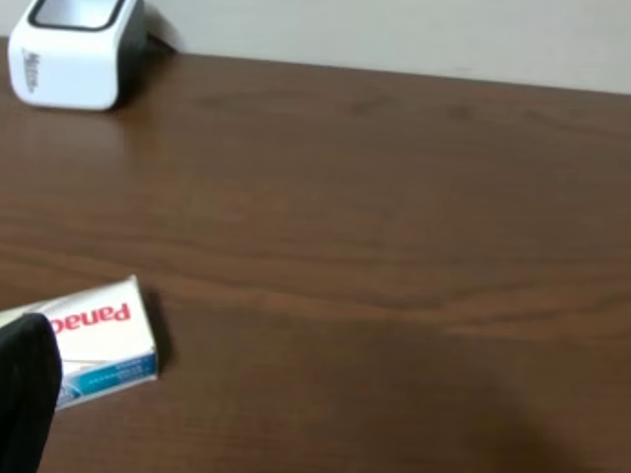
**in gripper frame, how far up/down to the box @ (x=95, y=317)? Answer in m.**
0.109 m down.

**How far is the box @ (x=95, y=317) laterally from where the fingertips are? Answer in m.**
0.118 m left.

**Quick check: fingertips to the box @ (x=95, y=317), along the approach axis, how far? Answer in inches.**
5.5 in.

